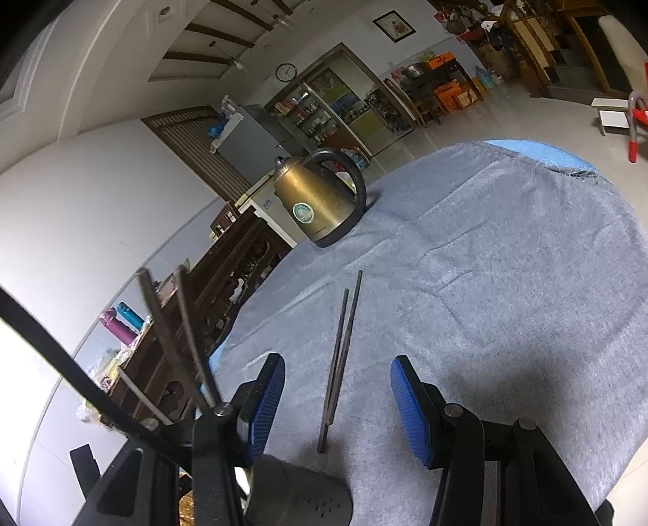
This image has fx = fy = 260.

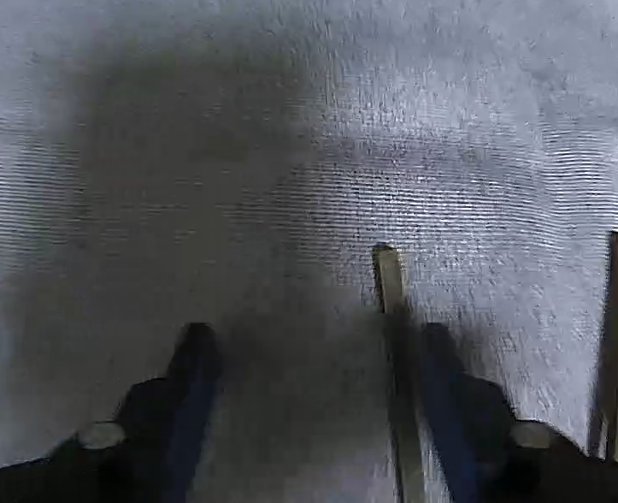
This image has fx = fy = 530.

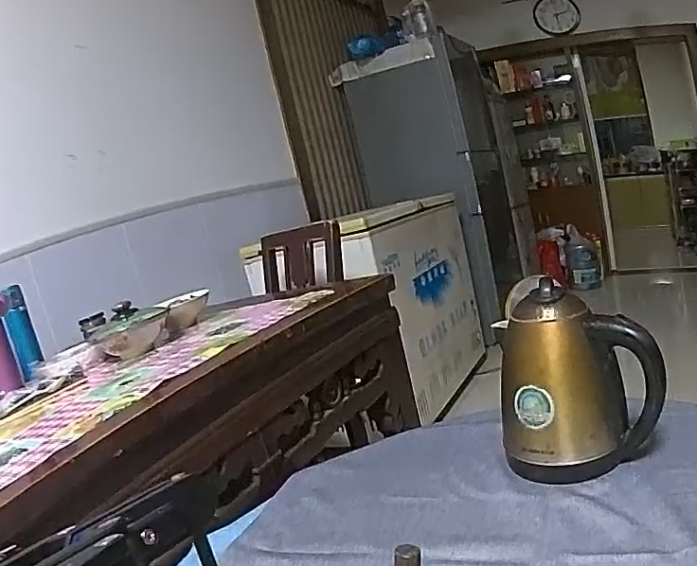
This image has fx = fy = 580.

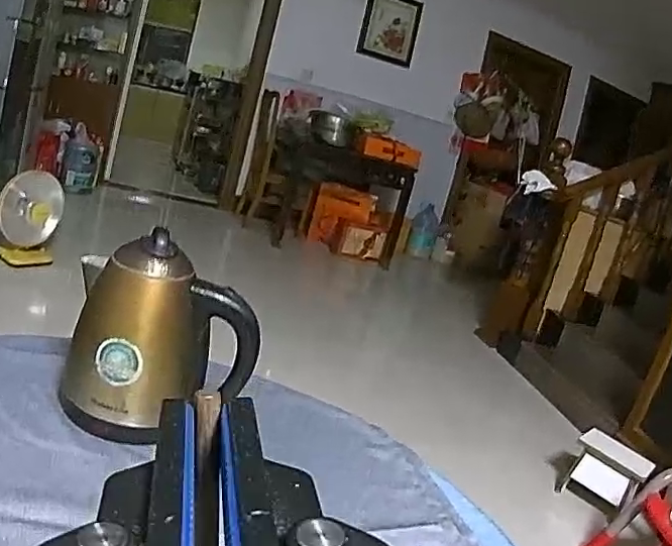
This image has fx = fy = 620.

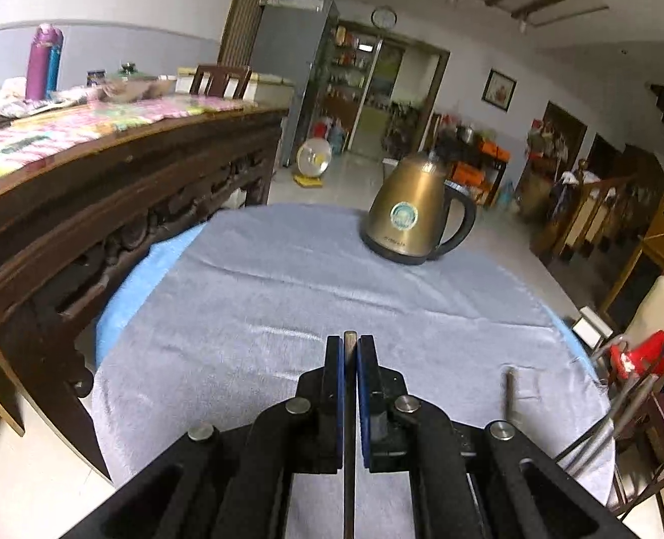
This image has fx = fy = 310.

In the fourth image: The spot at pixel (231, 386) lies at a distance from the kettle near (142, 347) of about 0.12 m.
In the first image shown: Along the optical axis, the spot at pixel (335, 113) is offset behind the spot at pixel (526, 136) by 2.87 m.
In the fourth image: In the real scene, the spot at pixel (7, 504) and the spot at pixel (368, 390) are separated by 2.03 m, point to point.
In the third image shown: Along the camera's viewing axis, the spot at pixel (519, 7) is 4.31 m out.
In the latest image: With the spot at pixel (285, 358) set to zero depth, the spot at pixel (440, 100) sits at 3.57 m.
